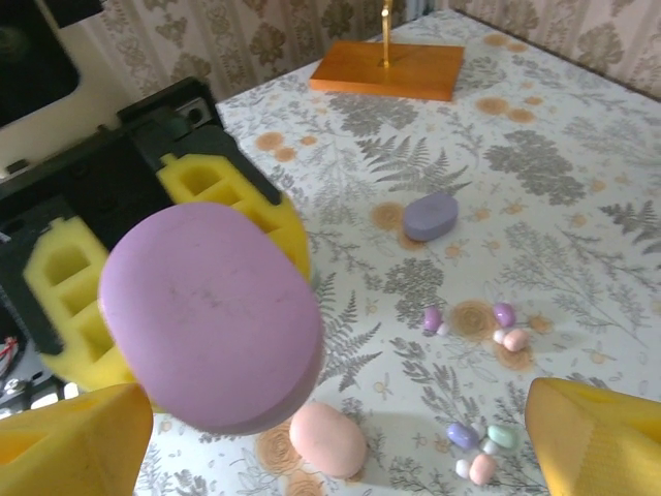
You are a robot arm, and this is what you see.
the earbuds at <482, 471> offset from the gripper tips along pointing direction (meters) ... 0.114
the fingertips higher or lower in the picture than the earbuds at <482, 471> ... higher
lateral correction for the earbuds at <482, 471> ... right
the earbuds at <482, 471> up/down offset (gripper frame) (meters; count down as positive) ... 0.185
